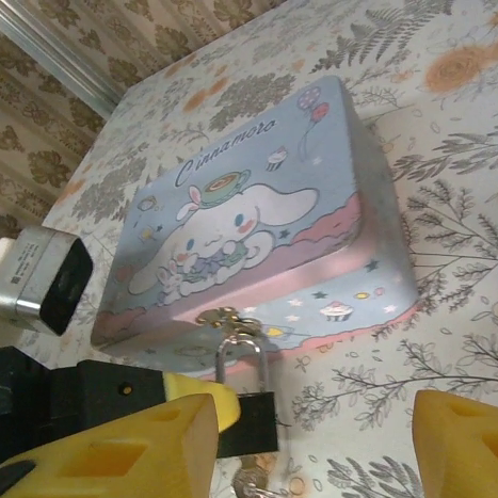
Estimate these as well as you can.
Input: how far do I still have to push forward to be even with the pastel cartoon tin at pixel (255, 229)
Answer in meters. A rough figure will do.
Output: 0.12 meters
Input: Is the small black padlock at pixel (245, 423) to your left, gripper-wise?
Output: yes
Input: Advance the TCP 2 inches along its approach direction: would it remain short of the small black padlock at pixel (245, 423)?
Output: yes
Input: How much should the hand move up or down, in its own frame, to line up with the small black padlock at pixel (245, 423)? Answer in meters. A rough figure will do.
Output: 0.08 meters down
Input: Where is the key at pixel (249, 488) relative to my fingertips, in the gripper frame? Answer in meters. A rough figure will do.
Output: 0.03 meters left, 0.13 meters down, 0.07 meters forward
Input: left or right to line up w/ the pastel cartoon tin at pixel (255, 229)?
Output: left
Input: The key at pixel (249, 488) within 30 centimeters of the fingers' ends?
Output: yes
